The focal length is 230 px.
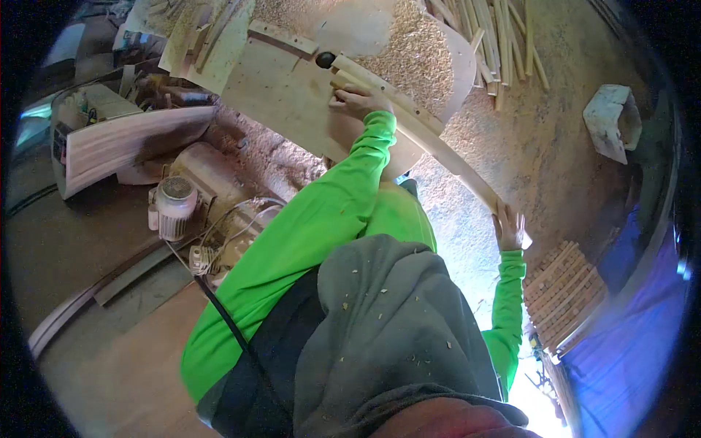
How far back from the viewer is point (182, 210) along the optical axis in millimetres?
697

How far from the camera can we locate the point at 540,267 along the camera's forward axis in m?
1.384

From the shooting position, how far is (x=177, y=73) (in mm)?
432

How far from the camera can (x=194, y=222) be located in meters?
0.843

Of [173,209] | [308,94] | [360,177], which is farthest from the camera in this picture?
[173,209]

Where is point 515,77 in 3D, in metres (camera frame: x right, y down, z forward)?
(0.993, -0.864, 0.851)

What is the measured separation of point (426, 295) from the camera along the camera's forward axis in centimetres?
20.3

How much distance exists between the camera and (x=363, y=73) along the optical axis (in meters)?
0.411

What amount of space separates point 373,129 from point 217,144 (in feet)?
4.809

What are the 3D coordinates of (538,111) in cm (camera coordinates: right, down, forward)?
(121.5, -71.0, 91.7)

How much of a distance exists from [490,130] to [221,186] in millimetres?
1495

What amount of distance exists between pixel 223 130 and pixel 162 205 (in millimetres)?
909

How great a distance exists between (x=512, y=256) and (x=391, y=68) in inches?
20.95

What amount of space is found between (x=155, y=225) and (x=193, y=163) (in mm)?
356

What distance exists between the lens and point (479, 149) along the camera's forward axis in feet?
3.741

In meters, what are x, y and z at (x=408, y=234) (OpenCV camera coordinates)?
(0.107, 0.023, 0.396)

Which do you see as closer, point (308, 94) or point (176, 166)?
point (308, 94)

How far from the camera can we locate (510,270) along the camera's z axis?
433mm

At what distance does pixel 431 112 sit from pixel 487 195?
0.761ft

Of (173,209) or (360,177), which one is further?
(173,209)

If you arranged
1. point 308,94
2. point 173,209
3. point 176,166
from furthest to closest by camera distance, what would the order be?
point 176,166 > point 173,209 > point 308,94

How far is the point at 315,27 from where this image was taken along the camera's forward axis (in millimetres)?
374

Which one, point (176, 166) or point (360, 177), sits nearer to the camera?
point (360, 177)
